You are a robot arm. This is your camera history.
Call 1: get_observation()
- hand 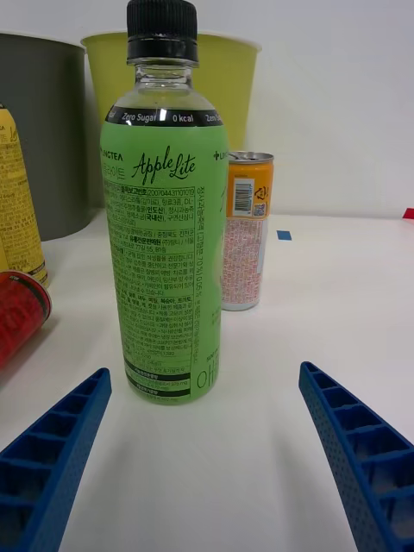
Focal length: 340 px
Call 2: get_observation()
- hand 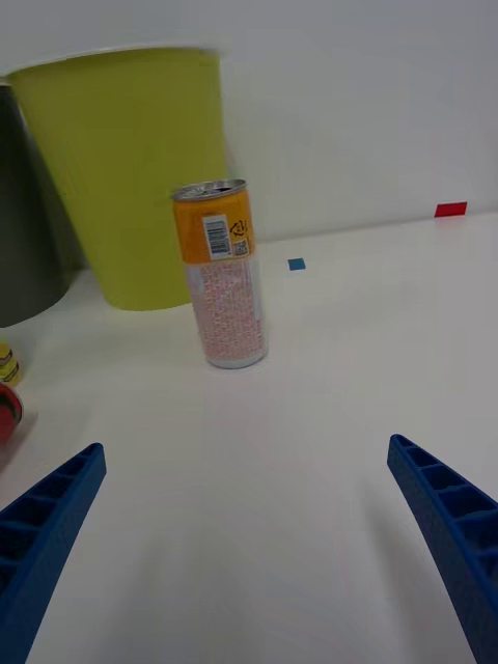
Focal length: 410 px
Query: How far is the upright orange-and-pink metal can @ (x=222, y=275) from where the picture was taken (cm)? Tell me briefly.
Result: It's 28.0 cm away.
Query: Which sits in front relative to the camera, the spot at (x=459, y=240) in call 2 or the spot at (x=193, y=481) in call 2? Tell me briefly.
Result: The spot at (x=193, y=481) in call 2 is closer to the camera.
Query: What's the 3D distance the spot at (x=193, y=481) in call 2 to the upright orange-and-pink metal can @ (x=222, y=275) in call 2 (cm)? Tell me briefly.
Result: Close to 13.4 cm.
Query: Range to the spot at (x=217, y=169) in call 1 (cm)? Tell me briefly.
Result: Roughly 15.5 cm from the viewpoint.
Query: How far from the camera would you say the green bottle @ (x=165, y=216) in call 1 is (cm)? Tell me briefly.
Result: The camera is 15.2 cm from the green bottle @ (x=165, y=216) in call 1.
